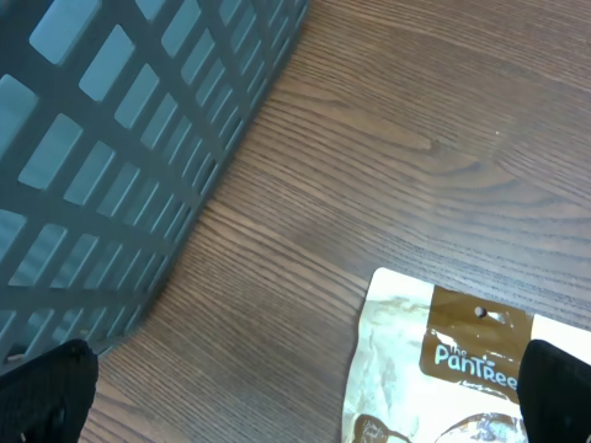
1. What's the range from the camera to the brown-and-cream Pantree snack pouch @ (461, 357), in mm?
Approx. 256 mm.
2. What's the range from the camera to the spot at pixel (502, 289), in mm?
Approx. 282 mm.
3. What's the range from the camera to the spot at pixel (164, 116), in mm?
Approx. 189 mm.
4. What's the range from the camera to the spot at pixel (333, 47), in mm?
Approx. 341 mm.
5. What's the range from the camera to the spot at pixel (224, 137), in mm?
Approx. 268 mm.
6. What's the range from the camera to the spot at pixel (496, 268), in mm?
Approx. 286 mm.
